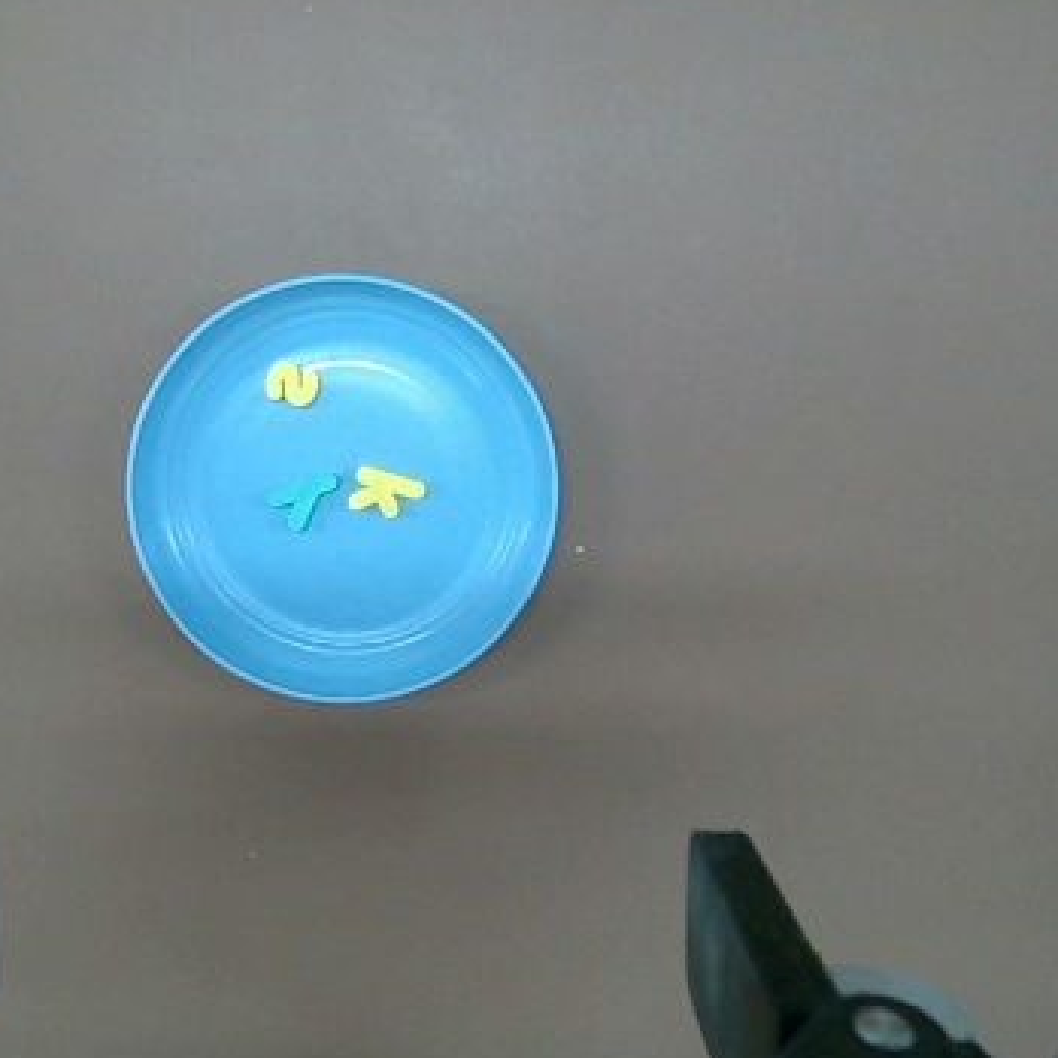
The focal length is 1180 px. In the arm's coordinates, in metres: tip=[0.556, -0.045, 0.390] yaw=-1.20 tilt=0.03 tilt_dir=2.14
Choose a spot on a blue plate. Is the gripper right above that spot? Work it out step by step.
Blue plate: pixel (344, 486)
Where the gripper would land: (423, 467)
Offset right in the picture ≈ -0.038 m
Offset up in the picture ≈ -0.009 m
Picture right, in the arm's axes = (cos(yaw), sin(yaw)) = (cos(-1.20), sin(-1.20)) = (0.362, -0.932)
Picture up, in the arm's axes = (-sin(yaw), cos(yaw)) = (0.932, 0.362)
Move = offset right × picture right + offset up × picture up = -0.038 × (0.362, -0.932) + (-0.009) × (0.932, 0.362) = (-0.022, 0.032) m
Goal = tip + move = (0.556, -0.045) + (-0.022, 0.032) = (0.534, -0.013) m
Length of the move = √((-0.022)² + 0.032²) = 0.039 m
Lined up (within 0.02 m)? 0.039 ≥ 0.02, so no
